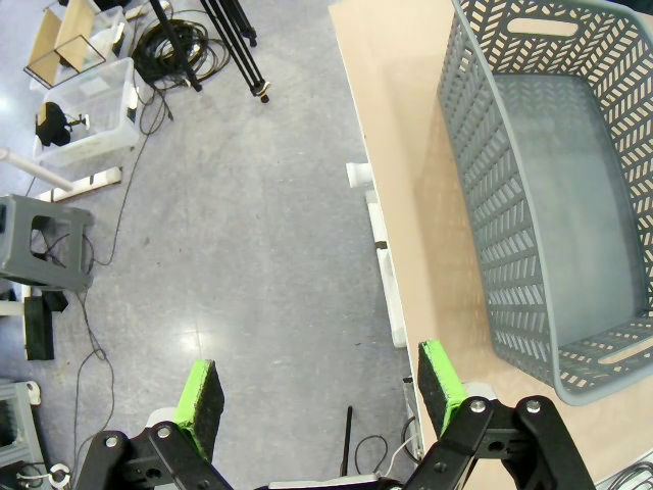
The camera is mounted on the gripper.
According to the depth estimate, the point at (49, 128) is 119.1 cm from the camera.
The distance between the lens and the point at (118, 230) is 129.5 cm.
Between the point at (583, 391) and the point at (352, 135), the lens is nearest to the point at (583, 391).
